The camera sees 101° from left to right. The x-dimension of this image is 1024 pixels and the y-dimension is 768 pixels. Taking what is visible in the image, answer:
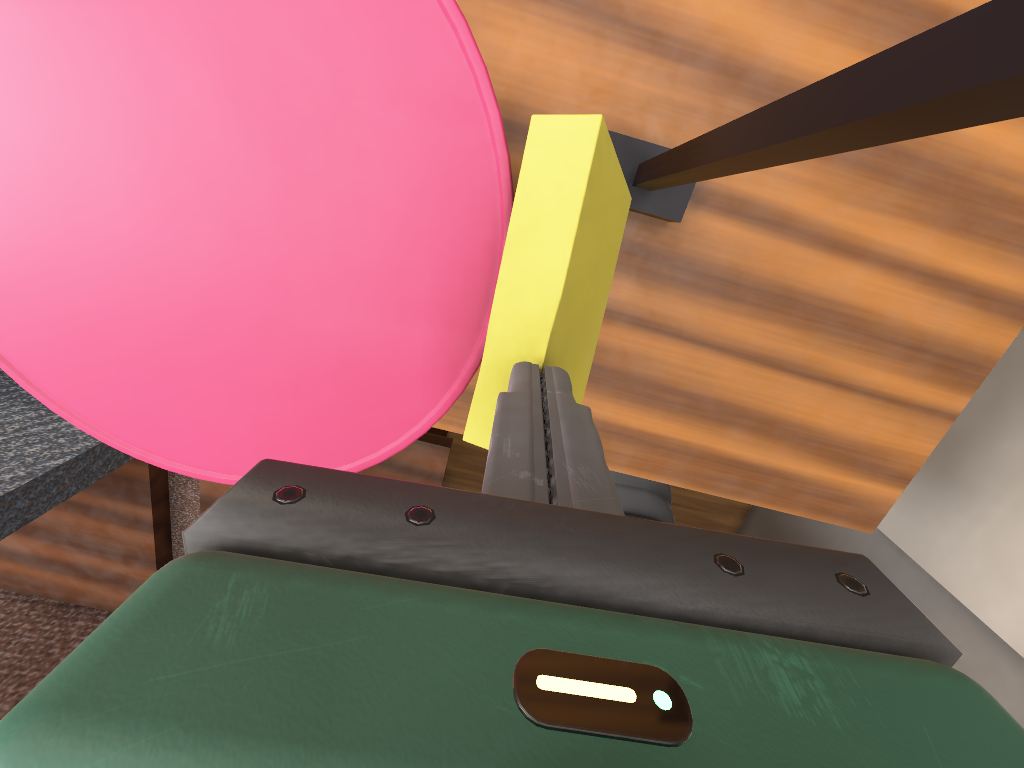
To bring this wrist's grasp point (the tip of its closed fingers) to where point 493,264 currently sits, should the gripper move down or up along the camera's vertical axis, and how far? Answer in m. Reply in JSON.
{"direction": "up", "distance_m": 0.064}

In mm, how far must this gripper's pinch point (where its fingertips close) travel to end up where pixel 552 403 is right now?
41

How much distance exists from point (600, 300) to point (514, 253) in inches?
2.99

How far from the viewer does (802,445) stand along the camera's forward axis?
1.841 ft

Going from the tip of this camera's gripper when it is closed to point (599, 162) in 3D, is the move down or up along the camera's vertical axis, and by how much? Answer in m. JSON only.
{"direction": "up", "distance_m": 0.099}

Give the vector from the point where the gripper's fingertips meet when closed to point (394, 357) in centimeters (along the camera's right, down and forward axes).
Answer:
(-7.7, -1.8, 5.4)

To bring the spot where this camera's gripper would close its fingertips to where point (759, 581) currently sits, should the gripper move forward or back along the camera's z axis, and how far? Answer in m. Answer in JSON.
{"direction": "back", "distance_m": 0.119}

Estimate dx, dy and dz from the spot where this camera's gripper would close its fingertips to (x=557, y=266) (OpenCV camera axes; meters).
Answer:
(0.009, -0.053, -0.004)

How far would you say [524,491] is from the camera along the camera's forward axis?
0.09 metres

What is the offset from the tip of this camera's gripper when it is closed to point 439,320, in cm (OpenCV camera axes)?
(-5.0, -3.7, 4.5)

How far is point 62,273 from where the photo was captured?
0.747 feet

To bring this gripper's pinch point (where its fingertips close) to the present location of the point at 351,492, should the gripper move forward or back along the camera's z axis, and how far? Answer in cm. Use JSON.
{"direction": "back", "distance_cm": 11.6}

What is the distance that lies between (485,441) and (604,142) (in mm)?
142

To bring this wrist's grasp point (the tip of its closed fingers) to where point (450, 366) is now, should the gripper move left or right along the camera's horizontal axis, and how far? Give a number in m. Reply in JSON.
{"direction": "left", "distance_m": 0.046}

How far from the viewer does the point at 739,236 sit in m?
0.47

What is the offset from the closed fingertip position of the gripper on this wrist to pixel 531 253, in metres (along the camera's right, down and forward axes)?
(-0.002, -0.060, 0.000)

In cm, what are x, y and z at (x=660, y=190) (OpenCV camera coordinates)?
(14.8, -19.3, 42.3)

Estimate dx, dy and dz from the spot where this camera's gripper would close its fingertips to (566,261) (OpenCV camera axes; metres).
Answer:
(0.012, -0.055, -0.006)

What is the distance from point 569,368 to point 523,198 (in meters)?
0.09

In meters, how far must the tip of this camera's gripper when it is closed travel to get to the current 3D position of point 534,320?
0.03
